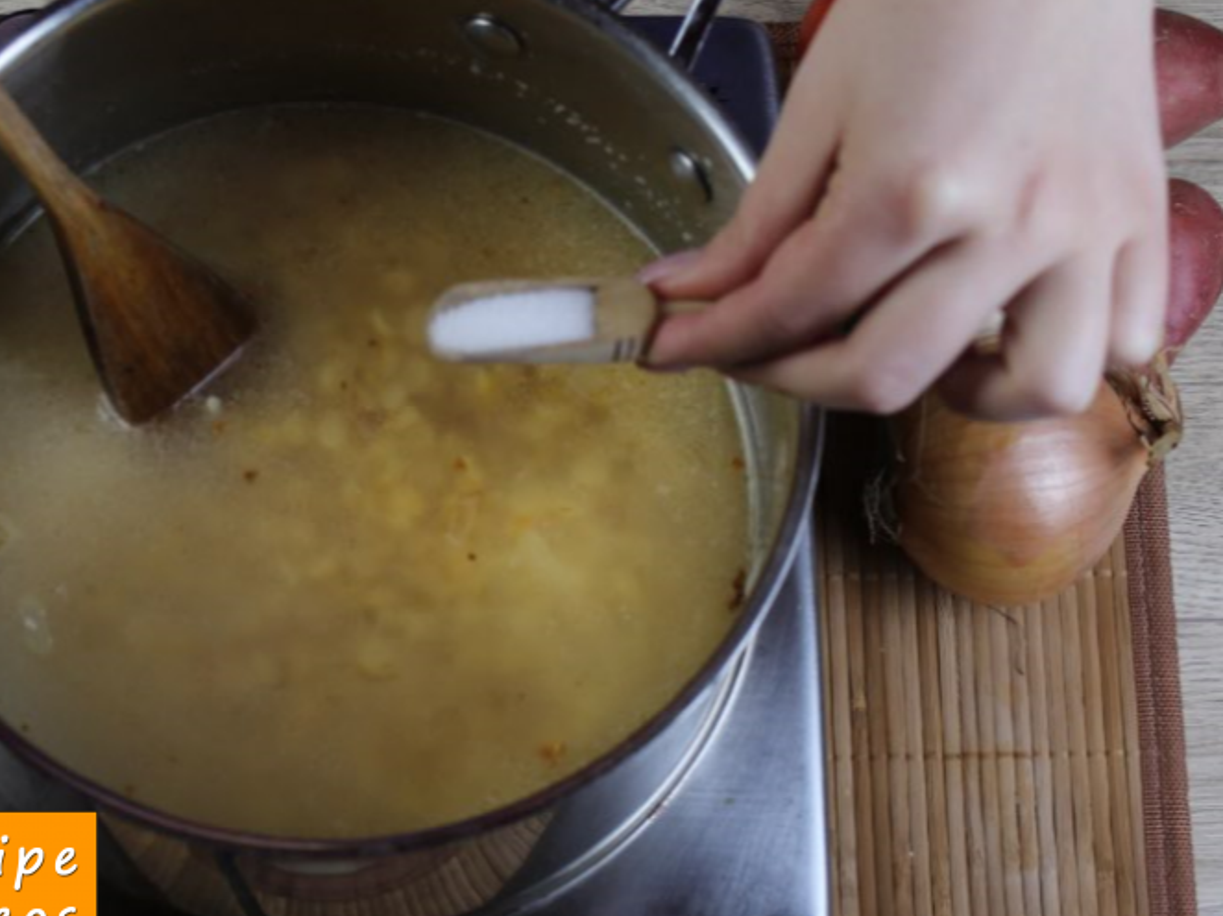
Of the surface at x=915, y=176 and the onion at pixel x=1026, y=490, the camera is farther from the onion at pixel x=1026, y=490.
The distance of the soup in pot at pixel x=322, y=499 from the surface at x=431, y=47 is about 122 millimetres.
The distance separating the onion at pixel x=1026, y=490 and the surface at x=1017, y=782 is roughly 83 millimetres.
The camera's distance to the soup in pot comes out to 571 millimetres.
The surface at x=1017, y=782 has a depth from the camera of 604 millimetres.
The surface at x=431, y=47 is at a depth of 579 millimetres.
